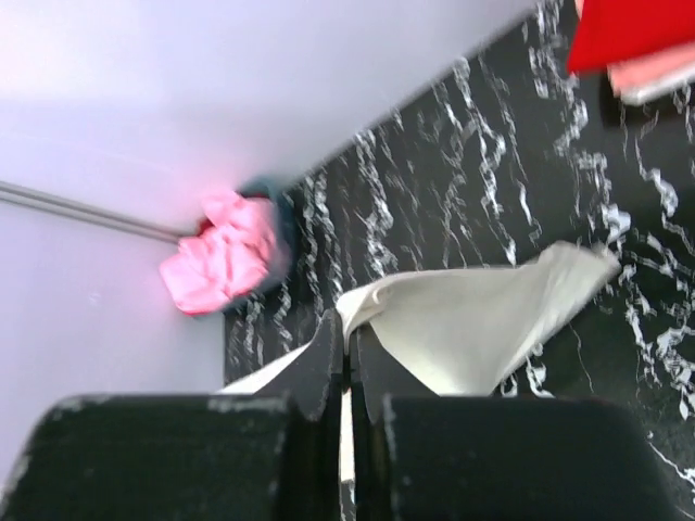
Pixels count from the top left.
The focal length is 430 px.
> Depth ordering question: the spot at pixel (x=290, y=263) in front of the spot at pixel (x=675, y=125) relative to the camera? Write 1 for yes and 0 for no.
0
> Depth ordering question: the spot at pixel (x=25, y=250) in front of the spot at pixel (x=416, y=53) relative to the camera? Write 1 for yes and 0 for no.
0
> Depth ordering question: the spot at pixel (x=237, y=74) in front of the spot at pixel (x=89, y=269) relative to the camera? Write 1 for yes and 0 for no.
1
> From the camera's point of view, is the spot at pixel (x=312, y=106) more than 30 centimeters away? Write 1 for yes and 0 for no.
1
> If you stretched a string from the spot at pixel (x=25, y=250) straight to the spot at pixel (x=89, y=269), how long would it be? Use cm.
11.7 centimeters
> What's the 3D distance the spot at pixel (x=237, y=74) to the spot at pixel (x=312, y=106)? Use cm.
14.0 centimeters
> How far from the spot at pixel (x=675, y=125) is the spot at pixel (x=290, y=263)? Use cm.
65.4 centimeters
